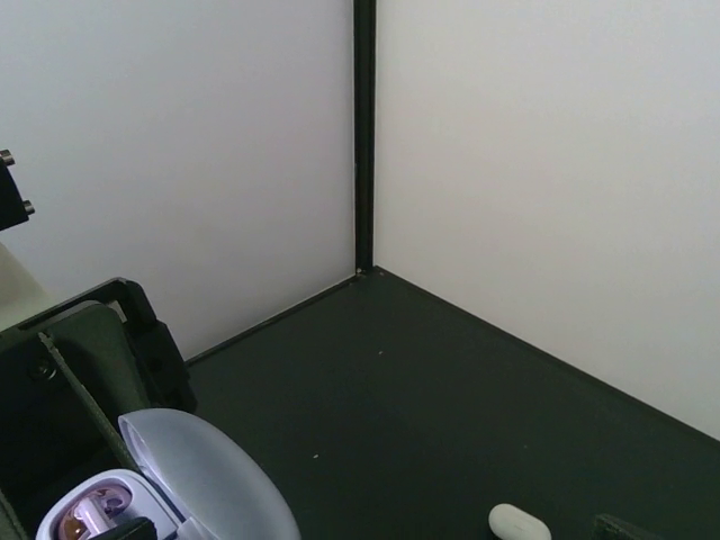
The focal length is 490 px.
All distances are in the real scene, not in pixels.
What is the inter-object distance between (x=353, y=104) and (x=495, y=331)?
19.57 inches

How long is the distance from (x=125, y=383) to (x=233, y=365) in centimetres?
66.8

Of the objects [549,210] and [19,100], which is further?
[549,210]

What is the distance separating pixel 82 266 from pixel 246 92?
0.354 metres

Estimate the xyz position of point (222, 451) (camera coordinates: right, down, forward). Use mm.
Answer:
(-34, 45, 119)

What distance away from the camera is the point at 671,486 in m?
0.600

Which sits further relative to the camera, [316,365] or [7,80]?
[316,365]

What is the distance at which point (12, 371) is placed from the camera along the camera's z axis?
143 mm

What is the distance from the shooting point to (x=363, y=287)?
0.996m

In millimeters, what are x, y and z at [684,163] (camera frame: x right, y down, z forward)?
(392, -128, 584)

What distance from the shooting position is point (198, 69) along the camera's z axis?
27.25 inches

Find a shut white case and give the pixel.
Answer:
(518, 521)

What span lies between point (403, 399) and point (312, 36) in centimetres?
60.3

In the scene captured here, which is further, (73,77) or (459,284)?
(459,284)

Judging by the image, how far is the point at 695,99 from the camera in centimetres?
55.3

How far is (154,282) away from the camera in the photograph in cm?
77.2

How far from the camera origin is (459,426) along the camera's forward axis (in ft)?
2.235

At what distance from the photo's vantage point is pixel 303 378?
76.5 cm
